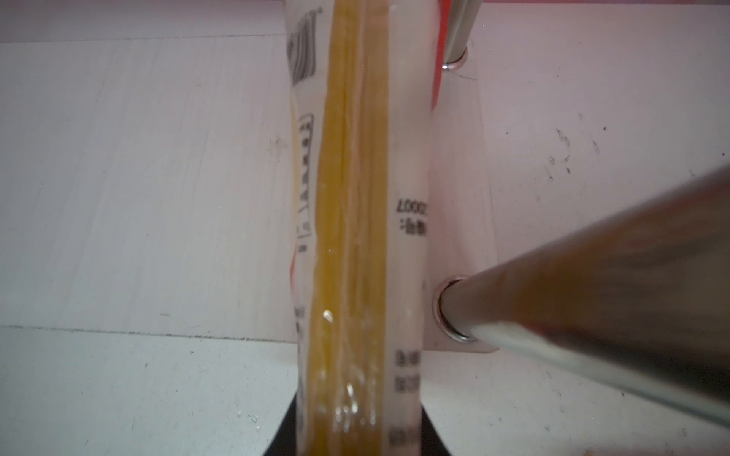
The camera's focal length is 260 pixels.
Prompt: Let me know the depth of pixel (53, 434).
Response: 7.4 inches

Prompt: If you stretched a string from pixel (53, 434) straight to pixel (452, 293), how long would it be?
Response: 11.7 inches

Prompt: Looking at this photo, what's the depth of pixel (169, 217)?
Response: 6.1 inches

